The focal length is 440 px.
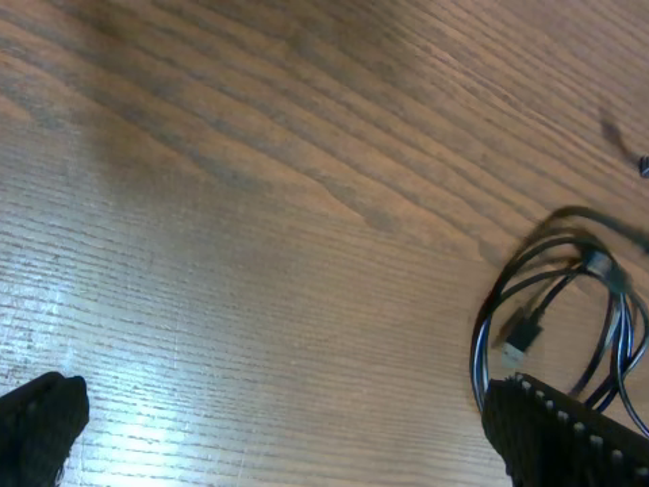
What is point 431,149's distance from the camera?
246 millimetres

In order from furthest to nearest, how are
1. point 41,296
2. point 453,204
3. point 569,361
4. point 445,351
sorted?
point 569,361 > point 445,351 > point 453,204 > point 41,296

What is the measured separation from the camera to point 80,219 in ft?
0.60

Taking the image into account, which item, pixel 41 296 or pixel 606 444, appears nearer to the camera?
pixel 606 444

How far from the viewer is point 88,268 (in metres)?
0.19

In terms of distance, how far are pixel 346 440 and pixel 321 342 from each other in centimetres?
7.0

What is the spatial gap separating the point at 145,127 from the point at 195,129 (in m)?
0.02

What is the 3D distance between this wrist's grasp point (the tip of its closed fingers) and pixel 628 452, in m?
0.06

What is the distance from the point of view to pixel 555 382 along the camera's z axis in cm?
33.2

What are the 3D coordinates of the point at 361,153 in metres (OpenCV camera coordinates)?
(0.019, -0.046, 0.229)

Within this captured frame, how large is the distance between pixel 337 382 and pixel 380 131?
14.2cm

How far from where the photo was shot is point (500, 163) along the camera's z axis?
0.874ft

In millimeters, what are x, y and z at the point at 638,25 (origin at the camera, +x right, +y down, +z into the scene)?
(192, -134, 284)

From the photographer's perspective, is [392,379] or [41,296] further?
[392,379]

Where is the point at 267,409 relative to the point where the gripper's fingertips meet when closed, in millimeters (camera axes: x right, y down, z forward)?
(-23, 58, 147)

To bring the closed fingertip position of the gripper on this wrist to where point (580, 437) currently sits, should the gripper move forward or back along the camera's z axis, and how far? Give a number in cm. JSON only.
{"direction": "back", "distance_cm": 2.1}

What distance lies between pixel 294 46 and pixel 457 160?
0.366 ft

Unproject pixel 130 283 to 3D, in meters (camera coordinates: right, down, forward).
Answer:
(-0.091, 0.019, 0.198)

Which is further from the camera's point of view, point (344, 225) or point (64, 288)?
point (344, 225)

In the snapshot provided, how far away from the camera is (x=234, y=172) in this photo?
0.674ft

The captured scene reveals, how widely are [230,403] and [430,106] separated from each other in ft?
0.63

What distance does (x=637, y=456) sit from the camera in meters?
0.07

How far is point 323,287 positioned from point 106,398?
0.12 m

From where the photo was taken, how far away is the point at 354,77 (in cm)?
21.9

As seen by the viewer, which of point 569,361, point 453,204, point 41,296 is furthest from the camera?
point 569,361

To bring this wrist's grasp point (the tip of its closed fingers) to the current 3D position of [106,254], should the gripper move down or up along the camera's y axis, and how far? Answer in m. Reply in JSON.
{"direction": "up", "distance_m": 0.029}

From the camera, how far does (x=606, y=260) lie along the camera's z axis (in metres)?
0.32
